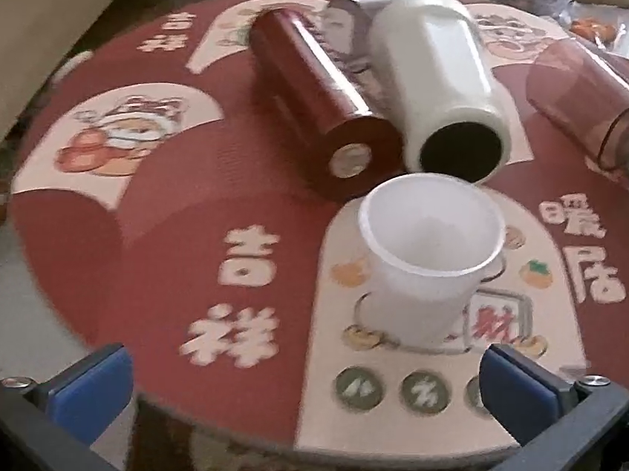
**Question:** Planning a pinch grasp on the cup at x=434, y=232: how wide is it? Round it. Write numbers in words.
**Answer:** Two inches.

**Question:** Give an estimate of the overall length of the cup at x=434, y=232. Round it. Write numbers in words.
**Answer:** Three inches.

**Question:** Quick one: depth of the cup at x=434, y=232? Round it. Write numbers in words.
**Answer:** Ten inches.

